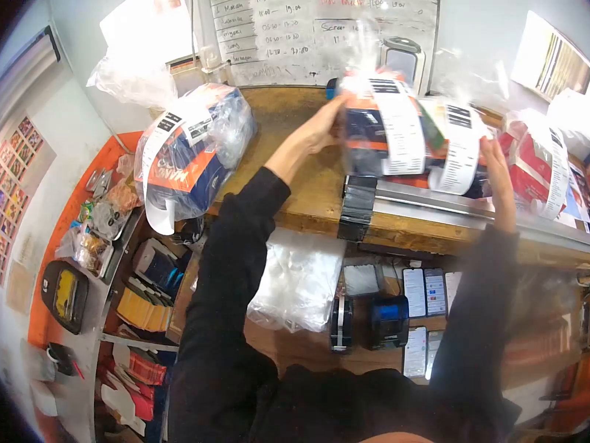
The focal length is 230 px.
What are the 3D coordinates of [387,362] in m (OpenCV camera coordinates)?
(0.263, 0.418, 0.533)

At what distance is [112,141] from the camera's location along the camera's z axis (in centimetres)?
113.0

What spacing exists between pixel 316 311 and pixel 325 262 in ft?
0.494

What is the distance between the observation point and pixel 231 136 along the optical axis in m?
0.365

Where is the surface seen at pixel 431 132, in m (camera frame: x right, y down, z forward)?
(0.205, -0.135, 0.281)

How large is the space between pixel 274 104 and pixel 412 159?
1.309 feet

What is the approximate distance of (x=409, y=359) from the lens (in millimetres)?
528

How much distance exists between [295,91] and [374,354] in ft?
2.545

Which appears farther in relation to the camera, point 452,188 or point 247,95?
point 247,95

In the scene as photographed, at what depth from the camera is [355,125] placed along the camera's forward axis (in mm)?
298

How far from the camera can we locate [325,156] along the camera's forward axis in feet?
1.340

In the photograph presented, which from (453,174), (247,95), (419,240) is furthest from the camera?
(247,95)

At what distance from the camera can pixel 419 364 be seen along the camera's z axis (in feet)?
1.678

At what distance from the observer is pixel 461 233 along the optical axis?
29.7 centimetres

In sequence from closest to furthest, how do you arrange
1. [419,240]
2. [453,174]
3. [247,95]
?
[453,174]
[419,240]
[247,95]

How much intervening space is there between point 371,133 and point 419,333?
60.6cm

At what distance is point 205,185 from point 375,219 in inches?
10.94

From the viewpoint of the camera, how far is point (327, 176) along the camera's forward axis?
1.261ft

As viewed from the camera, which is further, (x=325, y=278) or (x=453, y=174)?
(x=325, y=278)

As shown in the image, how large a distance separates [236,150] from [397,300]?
54.8 centimetres

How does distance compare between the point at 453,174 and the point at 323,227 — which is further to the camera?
the point at 323,227

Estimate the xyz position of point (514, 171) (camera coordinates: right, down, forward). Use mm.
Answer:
(439, -99, 286)

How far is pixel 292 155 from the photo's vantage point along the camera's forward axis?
30.3 centimetres
